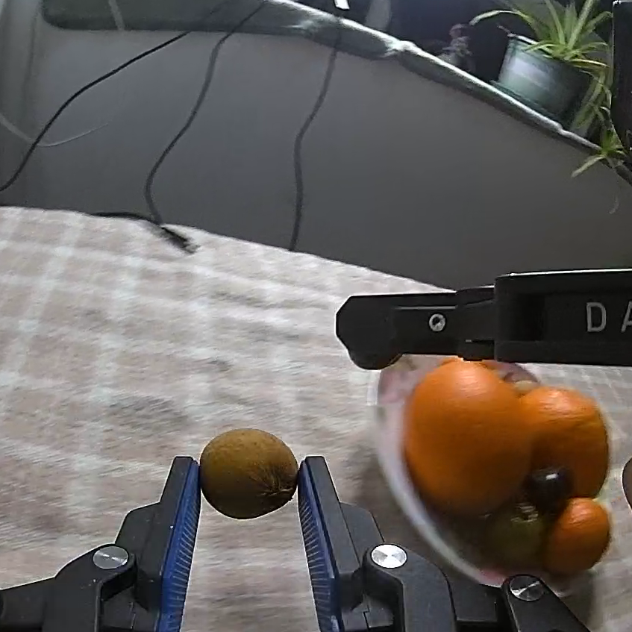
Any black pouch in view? Nope.
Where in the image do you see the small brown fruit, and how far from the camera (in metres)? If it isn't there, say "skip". (249, 473), 0.113 m
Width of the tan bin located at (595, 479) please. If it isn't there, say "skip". skip
